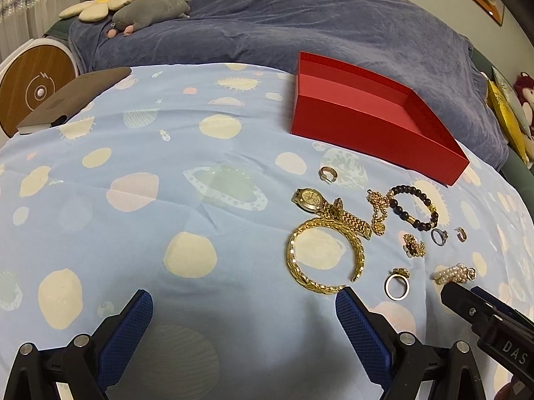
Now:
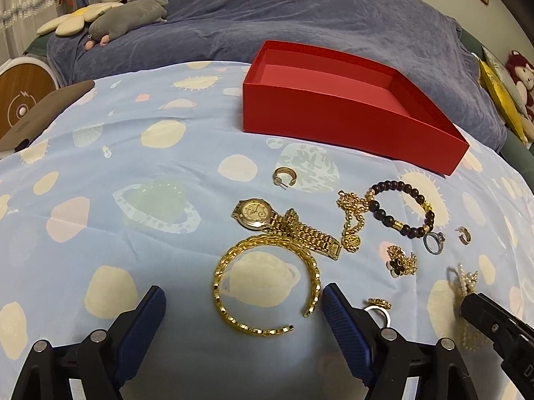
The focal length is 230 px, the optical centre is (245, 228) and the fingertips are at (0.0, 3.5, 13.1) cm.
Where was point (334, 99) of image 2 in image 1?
[366, 116]
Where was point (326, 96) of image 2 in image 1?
[360, 113]
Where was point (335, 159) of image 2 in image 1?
[364, 164]
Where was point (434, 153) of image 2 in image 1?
[440, 166]
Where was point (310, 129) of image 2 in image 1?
[345, 138]
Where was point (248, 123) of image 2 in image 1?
[296, 127]
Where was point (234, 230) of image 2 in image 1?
[296, 211]
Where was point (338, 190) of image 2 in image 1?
[367, 189]
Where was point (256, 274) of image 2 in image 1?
[315, 245]
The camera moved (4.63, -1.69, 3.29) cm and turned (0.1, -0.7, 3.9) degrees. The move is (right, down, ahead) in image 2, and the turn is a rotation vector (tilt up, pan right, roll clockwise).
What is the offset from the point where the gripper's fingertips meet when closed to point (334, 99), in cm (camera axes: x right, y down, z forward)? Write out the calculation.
In image 1: (366, 116)
Lens distortion: too large to triangulate
Estimated depth ≈ 15.2 cm
Right of the camera ≈ 7.1 cm
Down from the camera ≈ -10.3 cm
From the fingertips = (right, down, depth) - fingertips = (7.1, -10.3, 15.2) - (0.0, 3.5, 13.1) = (7.1, -13.8, 2.1) cm
Between the fingers? no
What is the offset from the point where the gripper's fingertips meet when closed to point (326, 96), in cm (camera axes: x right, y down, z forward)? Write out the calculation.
In image 1: (360, 113)
Lens distortion: too large to triangulate
Estimated depth ≈ 15.2 cm
Right of the camera ≈ 6.4 cm
Down from the camera ≈ -10.5 cm
From the fingertips = (right, down, depth) - fingertips = (6.4, -10.5, 15.2) - (0.0, 3.5, 13.1) = (6.4, -14.0, 2.1) cm
Between the fingers? no
